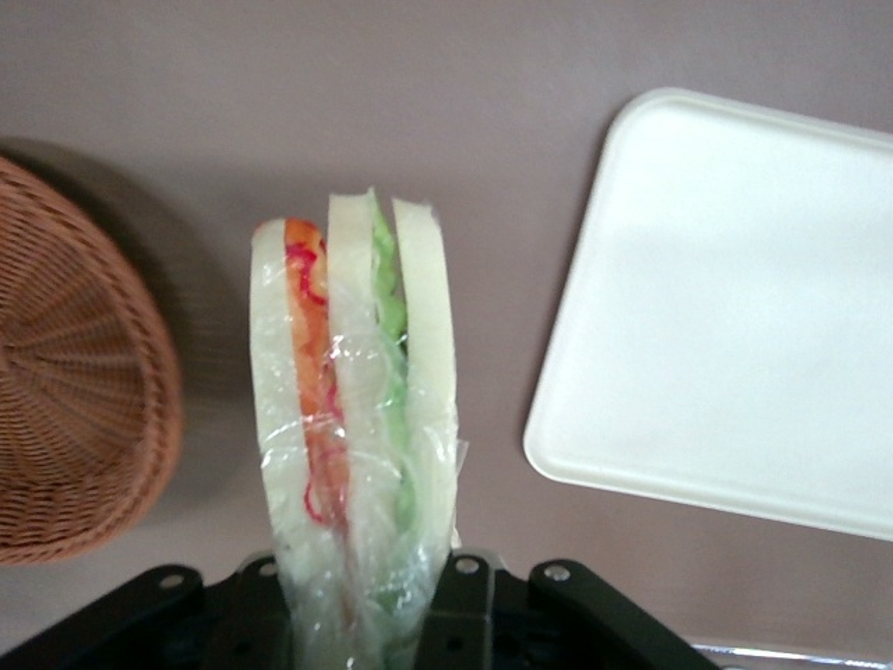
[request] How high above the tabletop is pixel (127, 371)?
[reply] Its height is 0.016 meters.
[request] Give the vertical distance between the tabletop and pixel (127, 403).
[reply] It's 0.017 meters up.
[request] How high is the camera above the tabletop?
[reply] The camera is at 0.349 meters.
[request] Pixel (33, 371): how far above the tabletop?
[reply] Its height is 0.017 meters.
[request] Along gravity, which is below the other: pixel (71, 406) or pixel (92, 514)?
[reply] It's pixel (71, 406).
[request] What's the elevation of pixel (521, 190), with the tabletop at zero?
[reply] It's 0.000 meters up.
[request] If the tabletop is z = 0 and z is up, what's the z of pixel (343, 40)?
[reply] It's 0.000 meters up.
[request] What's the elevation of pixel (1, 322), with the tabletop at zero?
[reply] It's 0.017 meters up.
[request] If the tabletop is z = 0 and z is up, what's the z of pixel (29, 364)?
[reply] Its height is 0.017 meters.
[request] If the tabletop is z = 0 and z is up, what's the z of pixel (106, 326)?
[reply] It's 0.016 meters up.
